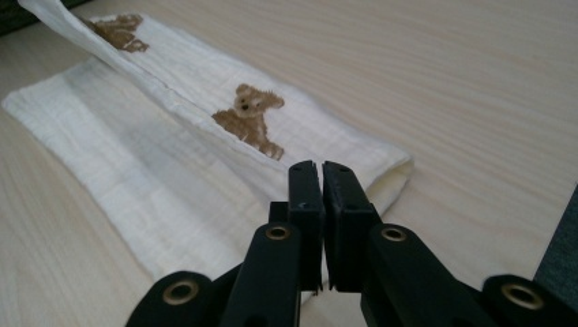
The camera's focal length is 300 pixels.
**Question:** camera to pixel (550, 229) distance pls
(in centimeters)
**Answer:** Approximately 15.5 centimeters.

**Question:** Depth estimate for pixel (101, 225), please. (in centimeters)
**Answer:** Depth: 17.6 centimeters.

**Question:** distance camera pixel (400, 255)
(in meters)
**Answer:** Roughly 0.061 meters.

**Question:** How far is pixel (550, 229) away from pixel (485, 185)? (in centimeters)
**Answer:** I get 3.6 centimeters.

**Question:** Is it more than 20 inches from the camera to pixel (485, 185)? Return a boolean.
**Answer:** False

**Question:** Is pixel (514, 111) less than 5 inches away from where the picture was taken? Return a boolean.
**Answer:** False

